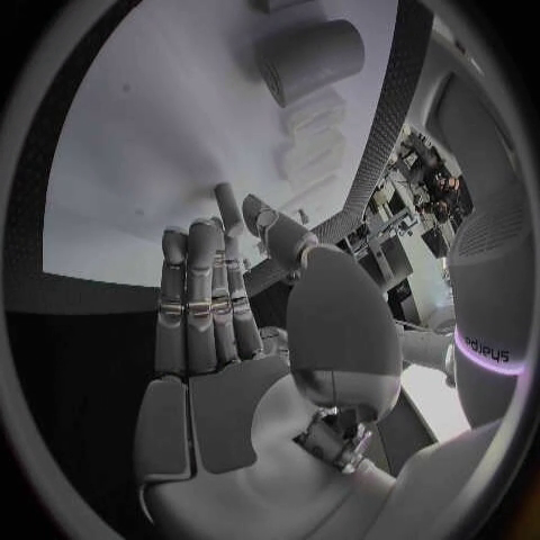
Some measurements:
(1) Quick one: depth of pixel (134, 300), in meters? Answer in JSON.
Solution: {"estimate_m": 0.227}
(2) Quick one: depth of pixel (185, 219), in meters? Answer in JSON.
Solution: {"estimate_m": 0.138}
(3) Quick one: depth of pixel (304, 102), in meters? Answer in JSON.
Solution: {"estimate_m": 0.097}
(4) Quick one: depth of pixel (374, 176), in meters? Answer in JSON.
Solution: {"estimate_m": 0.273}
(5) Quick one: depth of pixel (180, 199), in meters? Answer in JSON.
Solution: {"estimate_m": 0.115}
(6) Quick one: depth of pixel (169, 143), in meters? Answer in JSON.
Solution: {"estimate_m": 0.073}
